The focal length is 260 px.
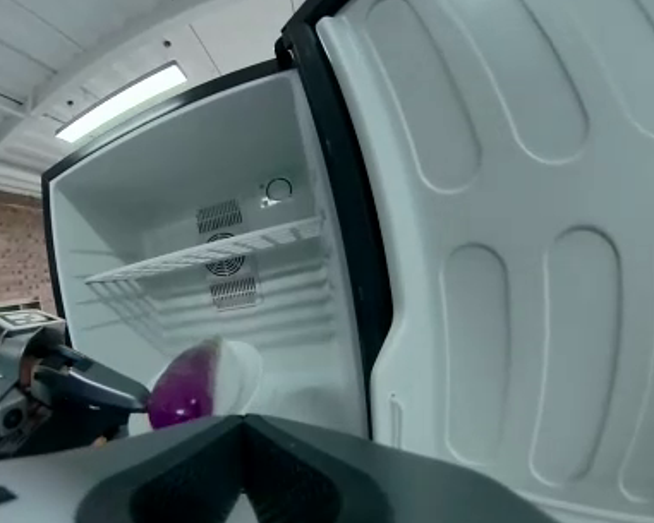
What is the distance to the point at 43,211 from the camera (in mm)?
236

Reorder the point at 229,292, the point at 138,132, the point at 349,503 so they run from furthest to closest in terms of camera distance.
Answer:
the point at 229,292
the point at 138,132
the point at 349,503

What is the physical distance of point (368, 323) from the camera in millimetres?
190

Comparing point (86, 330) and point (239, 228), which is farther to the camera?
point (239, 228)

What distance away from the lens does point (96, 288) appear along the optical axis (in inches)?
11.68

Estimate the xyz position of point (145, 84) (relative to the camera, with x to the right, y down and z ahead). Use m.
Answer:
(-1.160, -1.307, 1.364)

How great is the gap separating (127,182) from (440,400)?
0.458 metres

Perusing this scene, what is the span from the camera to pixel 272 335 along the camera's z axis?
448 millimetres

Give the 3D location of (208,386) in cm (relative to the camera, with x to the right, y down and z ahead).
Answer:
(-7.7, 8.5, 14.9)

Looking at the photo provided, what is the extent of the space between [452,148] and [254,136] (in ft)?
0.884

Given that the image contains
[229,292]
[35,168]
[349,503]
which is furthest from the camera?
[35,168]

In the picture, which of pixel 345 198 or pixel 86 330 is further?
pixel 86 330

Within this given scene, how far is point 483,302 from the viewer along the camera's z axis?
14.4 centimetres

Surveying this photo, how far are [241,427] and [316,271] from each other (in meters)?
0.365

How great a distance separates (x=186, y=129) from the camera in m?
0.273

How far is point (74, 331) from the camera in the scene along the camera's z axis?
0.777 feet

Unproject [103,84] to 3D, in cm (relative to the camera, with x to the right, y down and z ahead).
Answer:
(-172.1, -160.5, 146.8)

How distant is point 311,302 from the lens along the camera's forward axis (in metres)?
0.449

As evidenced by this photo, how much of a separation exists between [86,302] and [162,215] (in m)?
0.226

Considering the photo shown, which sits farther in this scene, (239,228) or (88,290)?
(239,228)

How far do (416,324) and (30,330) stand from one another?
0.310 metres

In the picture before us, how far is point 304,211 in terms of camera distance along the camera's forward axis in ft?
1.473

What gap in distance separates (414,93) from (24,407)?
0.347 m
